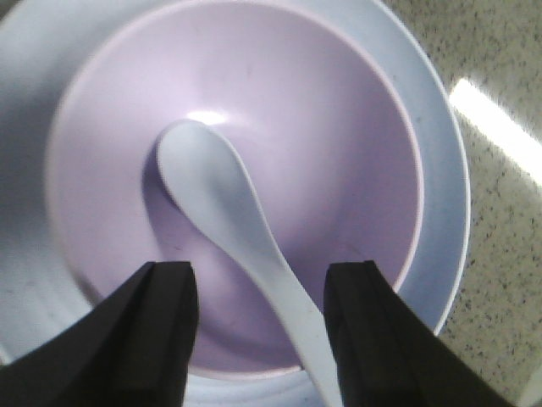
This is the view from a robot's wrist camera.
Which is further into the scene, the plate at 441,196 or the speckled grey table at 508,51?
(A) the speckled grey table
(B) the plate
(A)
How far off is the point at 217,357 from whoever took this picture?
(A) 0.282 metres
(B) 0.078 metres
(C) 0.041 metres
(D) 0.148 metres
(D)
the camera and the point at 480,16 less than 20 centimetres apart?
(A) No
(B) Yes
(A)
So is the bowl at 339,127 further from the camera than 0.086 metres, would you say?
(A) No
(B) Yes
(B)
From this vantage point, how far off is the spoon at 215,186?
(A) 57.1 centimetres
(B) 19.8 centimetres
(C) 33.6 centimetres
(B)
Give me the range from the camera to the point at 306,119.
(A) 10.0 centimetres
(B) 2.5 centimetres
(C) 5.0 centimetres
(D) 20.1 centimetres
(D)
